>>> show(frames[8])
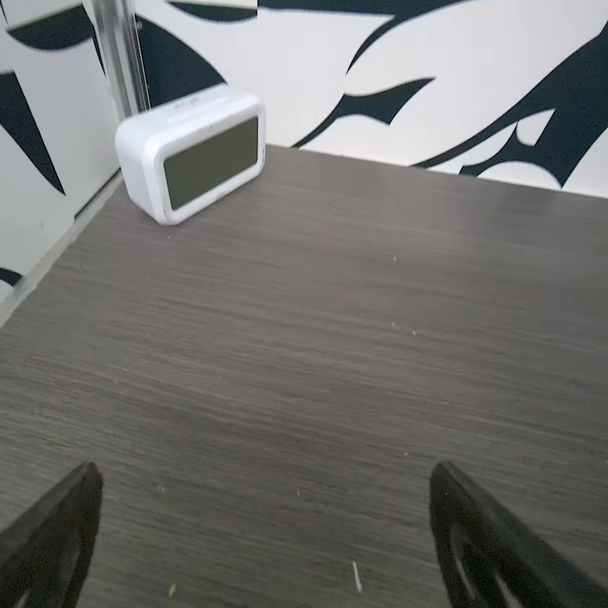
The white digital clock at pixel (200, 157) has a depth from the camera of 28.8 centimetres.
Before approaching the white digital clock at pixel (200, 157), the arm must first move 4.7 centimetres left and 5.3 centimetres up.
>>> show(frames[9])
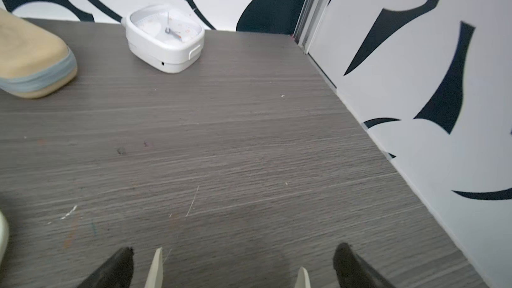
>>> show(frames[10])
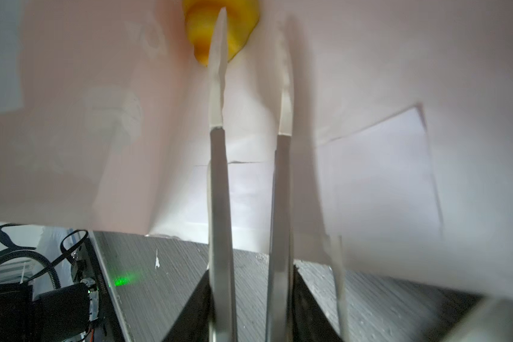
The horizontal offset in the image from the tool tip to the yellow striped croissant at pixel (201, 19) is 3.3 centimetres left.
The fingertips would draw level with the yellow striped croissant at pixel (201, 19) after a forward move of 10.6 centimetres.
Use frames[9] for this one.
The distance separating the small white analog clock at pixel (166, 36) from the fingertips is 26.9 centimetres.
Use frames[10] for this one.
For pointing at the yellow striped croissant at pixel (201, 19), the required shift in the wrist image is up.
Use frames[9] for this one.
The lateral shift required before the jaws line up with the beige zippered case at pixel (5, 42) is 21.7 centimetres left.
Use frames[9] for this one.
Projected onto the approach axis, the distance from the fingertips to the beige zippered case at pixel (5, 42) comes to 16.0 centimetres.
